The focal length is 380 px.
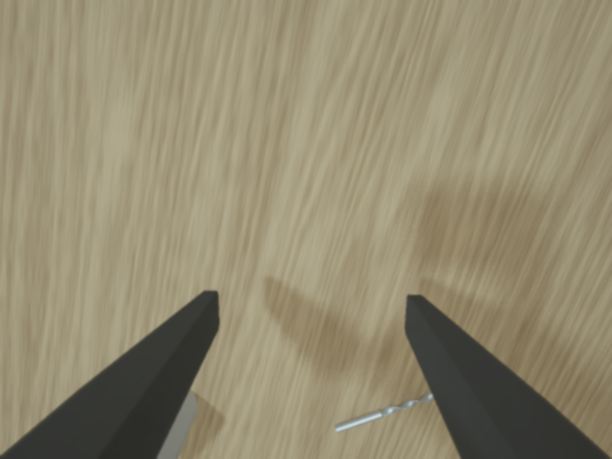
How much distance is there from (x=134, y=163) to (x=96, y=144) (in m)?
0.017

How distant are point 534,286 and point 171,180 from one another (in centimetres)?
17.1

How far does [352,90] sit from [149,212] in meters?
0.103

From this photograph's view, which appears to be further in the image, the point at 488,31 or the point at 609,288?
the point at 609,288

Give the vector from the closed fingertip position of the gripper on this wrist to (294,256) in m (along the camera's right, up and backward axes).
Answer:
(-0.008, 0.016, -0.040)

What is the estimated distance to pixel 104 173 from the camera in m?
0.167

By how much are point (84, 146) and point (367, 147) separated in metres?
0.121

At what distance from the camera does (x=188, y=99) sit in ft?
0.520

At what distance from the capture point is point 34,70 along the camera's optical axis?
15.7cm

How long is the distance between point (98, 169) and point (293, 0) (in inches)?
4.23

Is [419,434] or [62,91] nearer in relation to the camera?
[62,91]

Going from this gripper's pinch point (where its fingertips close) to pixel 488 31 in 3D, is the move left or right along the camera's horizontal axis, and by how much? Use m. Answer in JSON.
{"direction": "right", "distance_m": 0.069}

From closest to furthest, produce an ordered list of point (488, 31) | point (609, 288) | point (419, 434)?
point (488, 31) < point (609, 288) < point (419, 434)

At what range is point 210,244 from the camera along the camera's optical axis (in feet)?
0.573

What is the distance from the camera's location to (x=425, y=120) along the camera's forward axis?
15.9 cm

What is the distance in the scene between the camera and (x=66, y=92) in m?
0.159

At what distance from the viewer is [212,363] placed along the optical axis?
19.1 centimetres

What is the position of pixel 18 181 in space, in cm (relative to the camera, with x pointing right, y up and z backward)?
(-12.6, 2.1, -16.9)

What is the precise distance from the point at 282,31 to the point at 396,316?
0.439 ft

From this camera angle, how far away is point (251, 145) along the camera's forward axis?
16.3cm

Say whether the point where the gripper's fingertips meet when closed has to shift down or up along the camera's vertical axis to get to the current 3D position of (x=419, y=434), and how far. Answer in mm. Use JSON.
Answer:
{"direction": "down", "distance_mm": 78}

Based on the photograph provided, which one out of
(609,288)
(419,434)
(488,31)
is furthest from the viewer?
(419,434)

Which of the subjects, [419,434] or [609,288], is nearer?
[609,288]

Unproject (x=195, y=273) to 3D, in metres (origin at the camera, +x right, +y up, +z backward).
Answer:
(-0.051, -0.021, -0.179)

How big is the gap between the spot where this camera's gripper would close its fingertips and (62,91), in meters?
0.136

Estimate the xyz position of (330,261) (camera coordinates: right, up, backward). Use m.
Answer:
(0.011, -0.015, -0.176)

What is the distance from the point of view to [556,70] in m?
0.153
